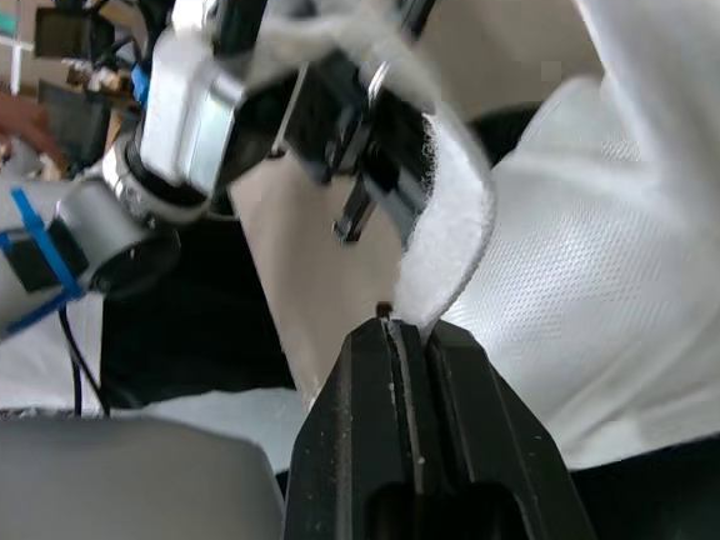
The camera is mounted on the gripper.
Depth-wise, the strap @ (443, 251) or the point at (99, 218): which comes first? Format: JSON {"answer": "strap @ (443, 251)"}
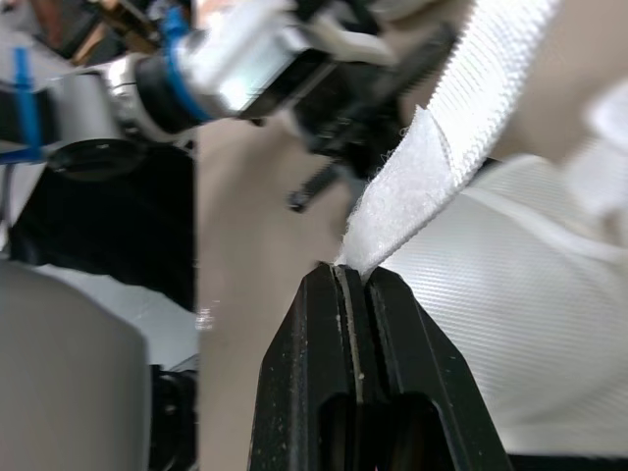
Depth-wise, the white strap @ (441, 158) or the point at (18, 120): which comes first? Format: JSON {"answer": "white strap @ (441, 158)"}
